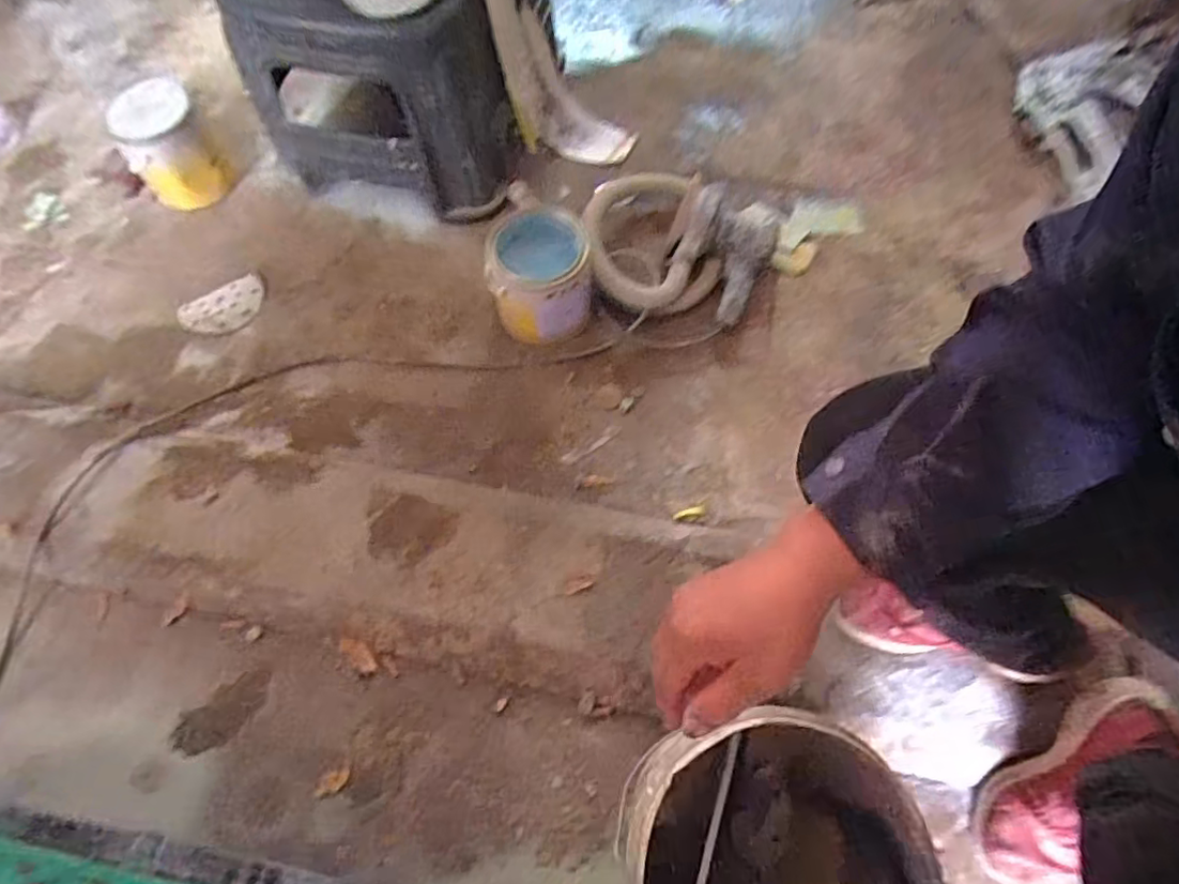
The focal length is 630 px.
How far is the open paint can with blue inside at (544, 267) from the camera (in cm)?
101.0
